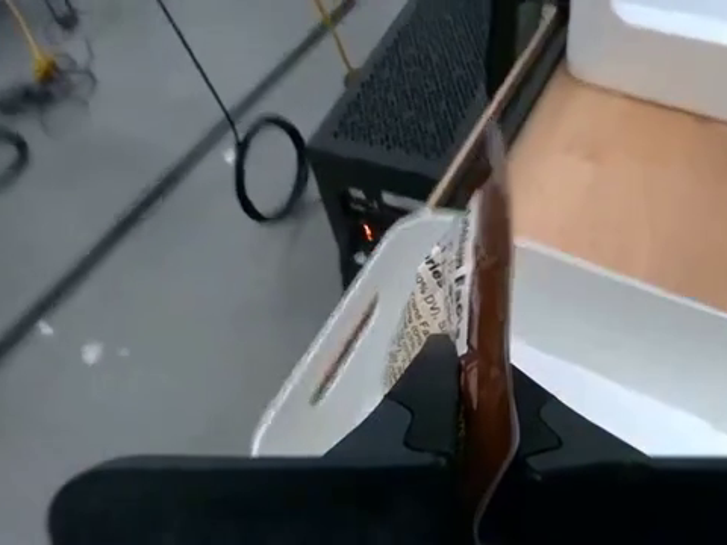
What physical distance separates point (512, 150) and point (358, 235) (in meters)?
0.590

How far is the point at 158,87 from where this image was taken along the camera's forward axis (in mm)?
1894

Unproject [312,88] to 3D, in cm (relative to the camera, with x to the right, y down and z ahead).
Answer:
(-17.8, -66.2, 179.5)

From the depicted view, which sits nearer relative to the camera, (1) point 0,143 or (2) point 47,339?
(2) point 47,339

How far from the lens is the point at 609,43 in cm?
33.8

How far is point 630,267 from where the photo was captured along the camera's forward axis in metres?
0.280

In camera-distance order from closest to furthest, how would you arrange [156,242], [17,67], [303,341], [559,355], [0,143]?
[559,355], [303,341], [156,242], [0,143], [17,67]

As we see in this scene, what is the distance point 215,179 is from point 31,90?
0.937 metres

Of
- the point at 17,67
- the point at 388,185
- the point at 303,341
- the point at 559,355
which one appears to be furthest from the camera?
the point at 17,67

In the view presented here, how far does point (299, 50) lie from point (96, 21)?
0.953m

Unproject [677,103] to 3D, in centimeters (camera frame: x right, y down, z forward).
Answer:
(23.2, -12.5, 34.2)

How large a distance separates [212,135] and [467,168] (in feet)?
5.057

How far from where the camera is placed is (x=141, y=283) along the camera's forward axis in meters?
1.392

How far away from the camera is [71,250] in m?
1.497

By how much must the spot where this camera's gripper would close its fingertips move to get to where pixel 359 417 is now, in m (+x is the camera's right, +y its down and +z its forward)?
(-0.022, 0.049, 0.127)

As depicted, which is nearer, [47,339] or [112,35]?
[47,339]

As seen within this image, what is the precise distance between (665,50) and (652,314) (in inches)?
9.00

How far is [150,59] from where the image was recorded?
1996 millimetres

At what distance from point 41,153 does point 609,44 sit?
6.298 ft

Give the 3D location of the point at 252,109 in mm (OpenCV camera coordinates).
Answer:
(-386, -572, 1771)

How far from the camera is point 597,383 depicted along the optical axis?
24.2cm

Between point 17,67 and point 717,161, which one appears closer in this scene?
point 717,161

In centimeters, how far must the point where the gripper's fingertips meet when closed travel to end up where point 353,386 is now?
12.3

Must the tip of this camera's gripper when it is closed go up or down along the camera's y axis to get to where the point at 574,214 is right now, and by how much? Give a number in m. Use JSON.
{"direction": "up", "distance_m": 0.058}

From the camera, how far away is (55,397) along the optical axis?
1242 mm

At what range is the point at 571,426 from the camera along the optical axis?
62mm

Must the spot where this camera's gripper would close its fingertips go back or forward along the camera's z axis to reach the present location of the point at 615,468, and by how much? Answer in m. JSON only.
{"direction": "back", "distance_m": 0.071}
